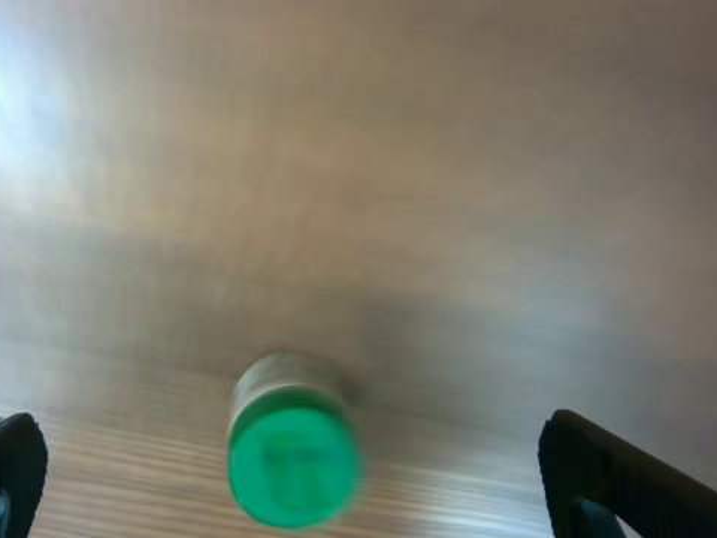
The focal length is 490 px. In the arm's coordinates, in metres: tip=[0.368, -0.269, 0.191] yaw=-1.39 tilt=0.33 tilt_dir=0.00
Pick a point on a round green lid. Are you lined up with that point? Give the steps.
Round green lid: at (292, 453)
Where the gripper would land: (274, 281)
Gap right in the image ≈ 0.007 m
Gap up in the image ≈ -0.066 m
Image right, in the arm's axes = (cos(yaw), sin(yaw)) = (cos(-1.39), sin(-1.39)) = (0.180, -0.984)
Image up, in the arm's axes = (-sin(yaw), cos(yaw)) = (0.984, 0.180)
Move = gap right × image right + gap up × image up = 0.007 × (0.180, -0.984) + (-0.066) × (0.984, 0.180) = (-0.064, -0.019) m
Target = tip + move = (0.368, -0.269) + (-0.064, -0.019) = (0.304, -0.288) m
Distance to move = √((-0.064)² + (-0.019)²) = 0.067 m
Lined up (within 0.02 m)? 0.067 ≥ 0.02, so no
